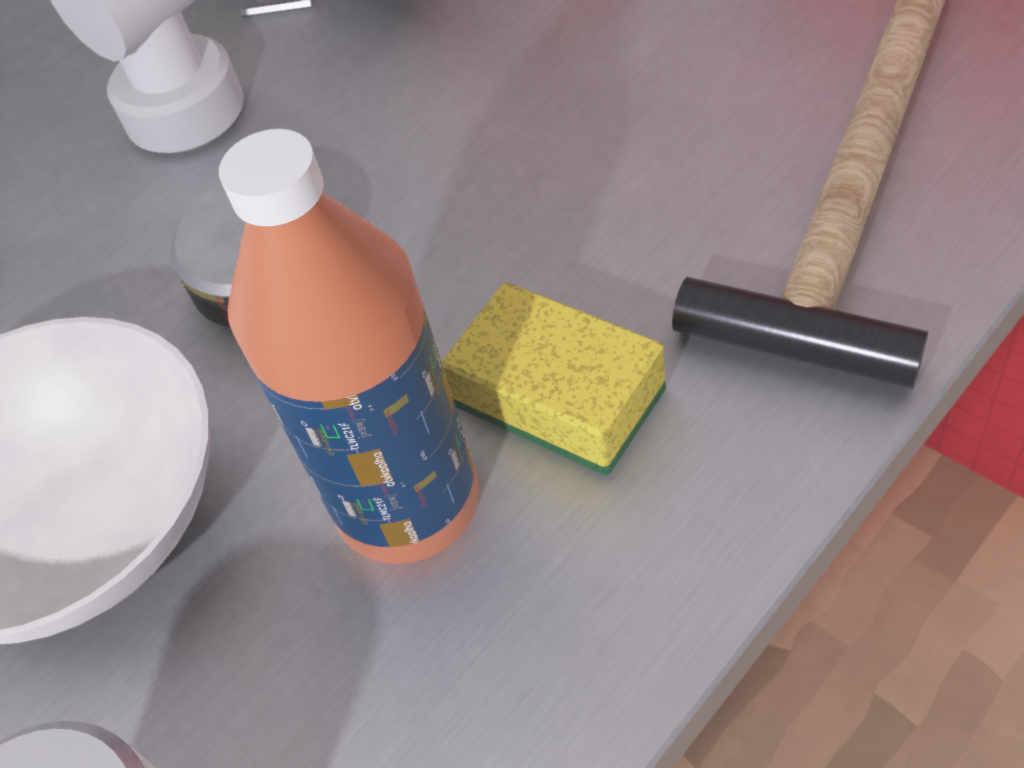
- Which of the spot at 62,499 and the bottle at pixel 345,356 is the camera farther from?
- The spot at 62,499.
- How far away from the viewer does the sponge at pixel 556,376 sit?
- 51.7 centimeters.
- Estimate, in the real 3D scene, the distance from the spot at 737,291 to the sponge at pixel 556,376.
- 9.6 centimeters.
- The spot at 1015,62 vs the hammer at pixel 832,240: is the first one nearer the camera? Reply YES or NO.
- NO.
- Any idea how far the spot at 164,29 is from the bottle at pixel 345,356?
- 34.0 centimeters.
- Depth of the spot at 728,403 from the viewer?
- 53.7 centimeters.
